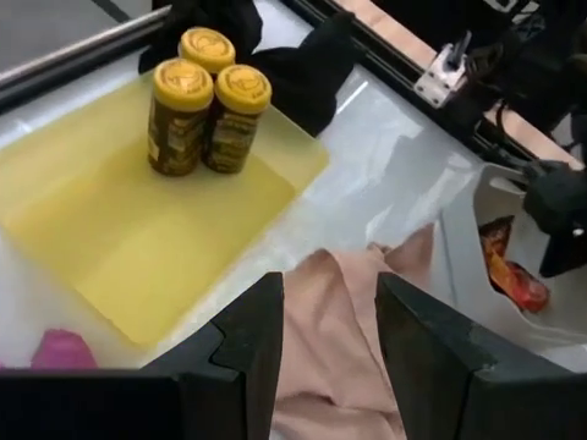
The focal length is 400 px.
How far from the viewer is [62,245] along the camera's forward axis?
338 mm

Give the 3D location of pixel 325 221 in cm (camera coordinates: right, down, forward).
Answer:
(3.6, 0.2, 44.6)

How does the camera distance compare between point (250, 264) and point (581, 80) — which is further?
point (581, 80)

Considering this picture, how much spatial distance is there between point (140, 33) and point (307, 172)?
0.264m

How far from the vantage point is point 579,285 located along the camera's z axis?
1.497ft

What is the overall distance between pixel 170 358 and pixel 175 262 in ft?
1.042

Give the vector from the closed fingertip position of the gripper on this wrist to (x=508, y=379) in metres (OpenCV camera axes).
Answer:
(0.018, 0.002, -0.056)

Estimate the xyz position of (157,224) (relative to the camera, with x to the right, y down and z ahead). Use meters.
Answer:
(-0.129, 0.004, 0.376)

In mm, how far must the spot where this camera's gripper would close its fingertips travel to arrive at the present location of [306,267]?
282

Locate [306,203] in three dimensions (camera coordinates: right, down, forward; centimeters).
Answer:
(1.5, -1.9, 45.0)

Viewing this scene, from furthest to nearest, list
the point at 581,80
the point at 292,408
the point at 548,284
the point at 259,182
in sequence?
1. the point at 581,80
2. the point at 548,284
3. the point at 259,182
4. the point at 292,408

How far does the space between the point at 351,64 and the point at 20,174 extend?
0.384 meters

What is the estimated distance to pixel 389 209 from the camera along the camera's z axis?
1.602 ft

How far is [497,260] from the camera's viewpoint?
0.454 meters

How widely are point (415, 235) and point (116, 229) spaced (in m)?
0.292

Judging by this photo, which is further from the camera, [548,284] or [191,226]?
[548,284]

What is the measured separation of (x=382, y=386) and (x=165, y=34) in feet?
1.438

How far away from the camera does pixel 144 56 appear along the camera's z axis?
1.486 feet

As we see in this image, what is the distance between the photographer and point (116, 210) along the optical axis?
0.369 m

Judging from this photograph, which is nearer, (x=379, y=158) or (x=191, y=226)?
(x=191, y=226)

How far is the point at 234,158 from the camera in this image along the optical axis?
405 millimetres

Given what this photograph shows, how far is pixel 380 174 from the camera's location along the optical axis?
513mm

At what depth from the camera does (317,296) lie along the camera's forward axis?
0.365m

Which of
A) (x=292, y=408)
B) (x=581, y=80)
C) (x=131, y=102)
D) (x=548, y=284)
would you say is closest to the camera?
(x=292, y=408)

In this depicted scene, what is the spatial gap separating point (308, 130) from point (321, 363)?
0.906 ft

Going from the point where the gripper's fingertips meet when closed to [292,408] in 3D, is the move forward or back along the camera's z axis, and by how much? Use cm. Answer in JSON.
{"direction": "forward", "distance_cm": 20.4}

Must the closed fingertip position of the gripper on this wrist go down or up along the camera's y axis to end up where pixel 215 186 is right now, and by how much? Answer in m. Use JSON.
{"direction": "up", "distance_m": 0.055}
